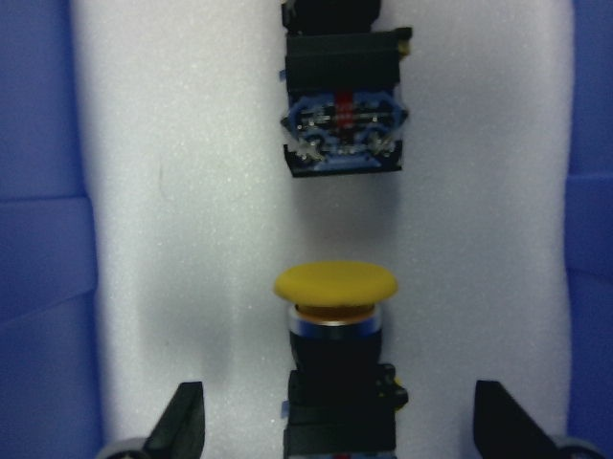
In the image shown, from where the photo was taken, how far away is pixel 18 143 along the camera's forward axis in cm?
12.3

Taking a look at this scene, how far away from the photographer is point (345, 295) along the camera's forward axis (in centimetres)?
13.2

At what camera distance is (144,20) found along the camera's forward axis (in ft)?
0.495

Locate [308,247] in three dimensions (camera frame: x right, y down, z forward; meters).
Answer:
(0.000, 0.006, 0.159)

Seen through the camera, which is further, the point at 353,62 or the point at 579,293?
the point at 579,293

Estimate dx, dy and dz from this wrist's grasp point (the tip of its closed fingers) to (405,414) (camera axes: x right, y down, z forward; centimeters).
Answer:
(2.3, 1.0, 0.3)

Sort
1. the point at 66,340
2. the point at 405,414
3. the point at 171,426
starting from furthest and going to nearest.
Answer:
the point at 405,414
the point at 66,340
the point at 171,426

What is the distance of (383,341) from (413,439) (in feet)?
0.126

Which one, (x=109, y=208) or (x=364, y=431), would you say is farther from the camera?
(x=109, y=208)

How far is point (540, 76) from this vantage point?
0.153 metres

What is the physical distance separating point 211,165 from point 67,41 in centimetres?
6.3

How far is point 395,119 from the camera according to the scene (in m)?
0.127

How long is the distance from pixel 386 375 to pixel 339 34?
0.351 feet

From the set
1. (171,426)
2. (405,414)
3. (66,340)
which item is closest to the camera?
(171,426)

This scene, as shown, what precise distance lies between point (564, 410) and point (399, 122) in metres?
0.124

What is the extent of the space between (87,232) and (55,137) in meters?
0.033

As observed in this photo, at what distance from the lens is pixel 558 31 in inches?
5.96

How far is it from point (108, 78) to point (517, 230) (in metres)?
0.152

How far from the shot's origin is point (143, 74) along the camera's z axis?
15.2cm

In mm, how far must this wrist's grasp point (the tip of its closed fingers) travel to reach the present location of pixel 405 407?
25

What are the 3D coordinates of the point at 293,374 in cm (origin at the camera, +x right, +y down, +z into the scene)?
(-0.5, 4.9, 15.1)

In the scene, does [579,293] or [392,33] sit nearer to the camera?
[392,33]

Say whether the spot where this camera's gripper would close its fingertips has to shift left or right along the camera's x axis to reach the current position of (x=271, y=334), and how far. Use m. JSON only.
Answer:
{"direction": "left", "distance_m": 0.026}

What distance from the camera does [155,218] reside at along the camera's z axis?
0.157m

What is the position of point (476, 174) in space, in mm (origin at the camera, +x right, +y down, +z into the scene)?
(59, -20, 156)

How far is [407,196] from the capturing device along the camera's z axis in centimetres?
15.7
